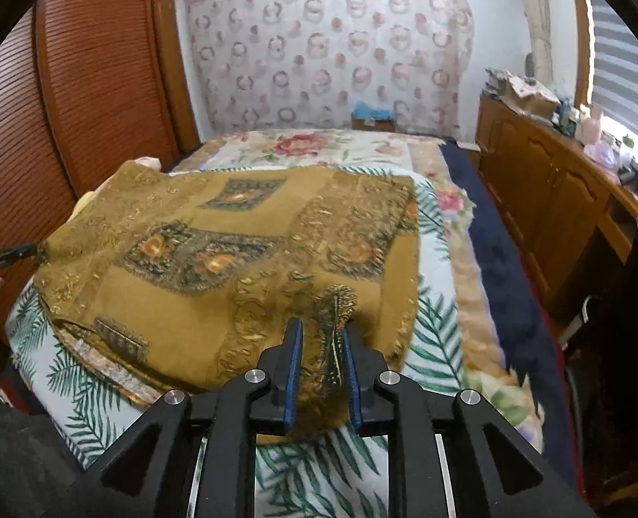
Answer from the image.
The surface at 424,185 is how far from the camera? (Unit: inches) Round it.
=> 13
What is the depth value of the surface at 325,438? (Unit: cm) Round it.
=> 14
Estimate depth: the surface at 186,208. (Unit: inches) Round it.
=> 13
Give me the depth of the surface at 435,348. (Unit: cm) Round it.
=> 18
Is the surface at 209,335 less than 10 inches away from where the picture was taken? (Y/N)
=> Y.
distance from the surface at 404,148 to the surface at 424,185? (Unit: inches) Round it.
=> 38
